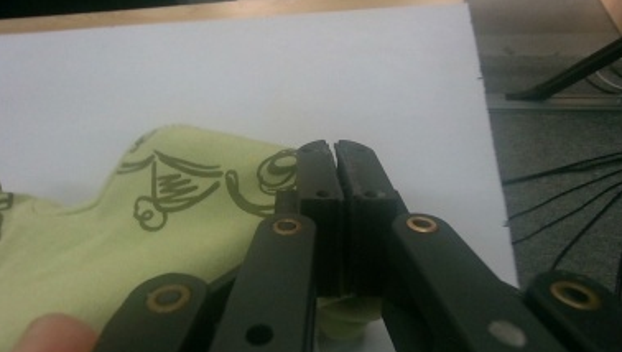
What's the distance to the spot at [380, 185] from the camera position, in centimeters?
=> 8.8 centimeters from the camera.
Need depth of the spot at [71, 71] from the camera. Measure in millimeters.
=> It's about 361 millimeters away.
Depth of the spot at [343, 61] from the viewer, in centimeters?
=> Depth: 29.5 centimeters.
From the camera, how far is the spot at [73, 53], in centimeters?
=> About 39.6 centimeters from the camera.
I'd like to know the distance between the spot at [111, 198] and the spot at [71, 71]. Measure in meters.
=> I'd say 0.236 meters.
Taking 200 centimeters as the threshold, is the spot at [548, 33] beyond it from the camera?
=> no
